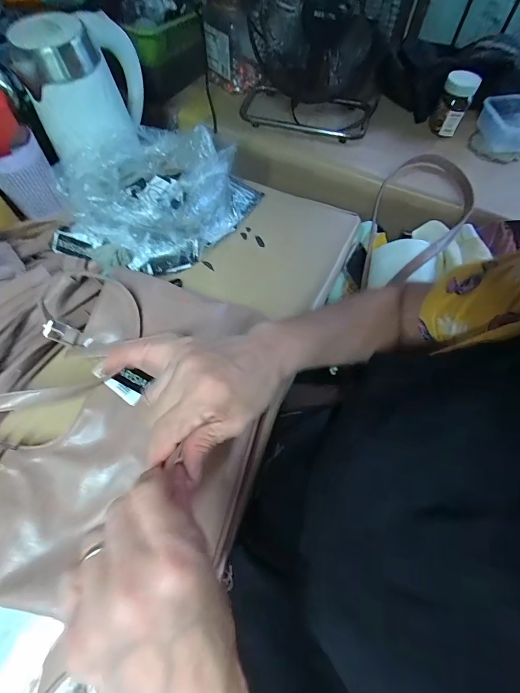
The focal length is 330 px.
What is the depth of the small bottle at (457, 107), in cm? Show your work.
Edge pixels: (470, 71), (437, 136)
True size ≈ 15.9 cm
Size in the image = sqrt((470 - 437)^2 + (136 - 71)^2) = 73 px
Depth = focal length * true size / size in the image = 330 * 15.9 / 73 = 71.9 cm
